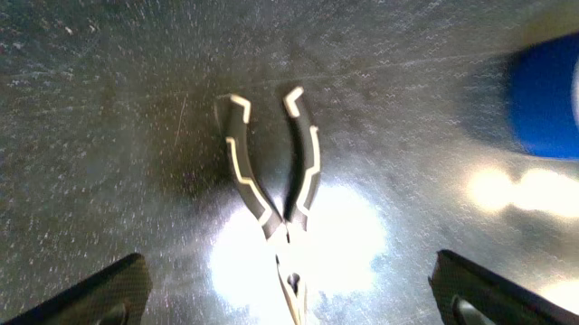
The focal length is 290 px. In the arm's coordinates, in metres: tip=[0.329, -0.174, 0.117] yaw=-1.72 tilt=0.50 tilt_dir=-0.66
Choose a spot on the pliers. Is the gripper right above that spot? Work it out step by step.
Pliers: at (246, 175)
Spot straight below the gripper: (255, 214)
Gap right in the image ≈ -0.006 m
Gap up in the image ≈ 0.025 m
Image right, in the arm's axes = (cos(yaw), sin(yaw)) = (cos(-1.72), sin(-1.72)) = (-0.149, -0.989)
Image up, in the arm's axes = (-sin(yaw), cos(yaw)) = (0.989, -0.149)
Move = gap right × image right + gap up × image up = -0.006 × (-0.149, -0.989) + 0.025 × (0.989, -0.149) = (0.026, 0.002) m
Target = tip + move = (0.329, -0.174) + (0.026, 0.002) = (0.355, -0.172) m
Distance to move = √(0.026² + 0.002²) = 0.026 m
Lined up (within 0.02 m)? 0.026 ≥ 0.02, so no
